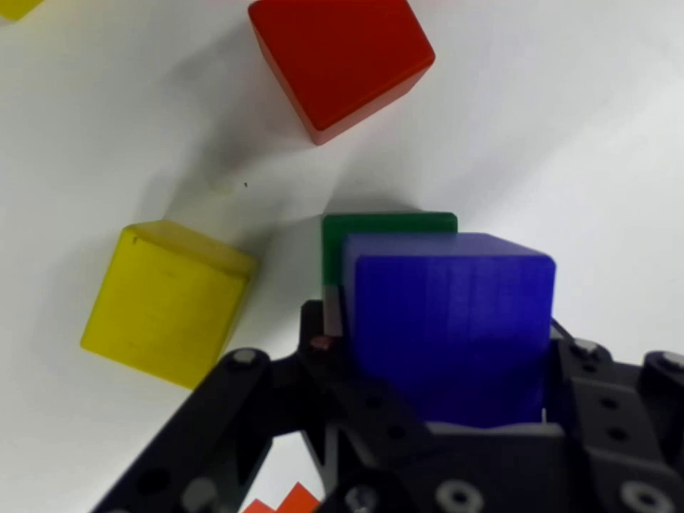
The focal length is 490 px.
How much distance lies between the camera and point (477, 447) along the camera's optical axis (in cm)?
8.9

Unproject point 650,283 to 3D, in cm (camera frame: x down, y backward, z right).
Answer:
(1.3, -24.0, 14.7)

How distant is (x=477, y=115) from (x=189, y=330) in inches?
6.15

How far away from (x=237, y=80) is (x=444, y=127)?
0.10 metres

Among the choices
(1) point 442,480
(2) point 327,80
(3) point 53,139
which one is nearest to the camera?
(1) point 442,480

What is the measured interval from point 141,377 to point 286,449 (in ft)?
0.26

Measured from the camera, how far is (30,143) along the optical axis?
21.3 centimetres

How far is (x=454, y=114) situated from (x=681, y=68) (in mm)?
105

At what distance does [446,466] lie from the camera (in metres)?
0.08

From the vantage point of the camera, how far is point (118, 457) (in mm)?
233

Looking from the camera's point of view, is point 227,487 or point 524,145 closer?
point 227,487

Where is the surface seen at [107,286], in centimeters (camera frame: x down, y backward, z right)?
(1.1, -17.4, -8.5)

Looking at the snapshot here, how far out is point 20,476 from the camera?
231 millimetres

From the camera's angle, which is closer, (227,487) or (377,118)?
(227,487)

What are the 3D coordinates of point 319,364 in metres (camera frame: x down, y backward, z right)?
(0.027, -0.121, -0.006)

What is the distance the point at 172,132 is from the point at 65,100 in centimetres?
4.9

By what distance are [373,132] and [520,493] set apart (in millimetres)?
174

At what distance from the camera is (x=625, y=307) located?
0.24 meters

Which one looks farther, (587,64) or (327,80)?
(587,64)

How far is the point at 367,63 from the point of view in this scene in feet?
0.56

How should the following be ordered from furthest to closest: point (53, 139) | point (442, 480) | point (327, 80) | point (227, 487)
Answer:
point (53, 139), point (327, 80), point (227, 487), point (442, 480)

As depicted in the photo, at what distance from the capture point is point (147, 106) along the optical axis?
0.704 feet

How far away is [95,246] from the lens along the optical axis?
221 millimetres
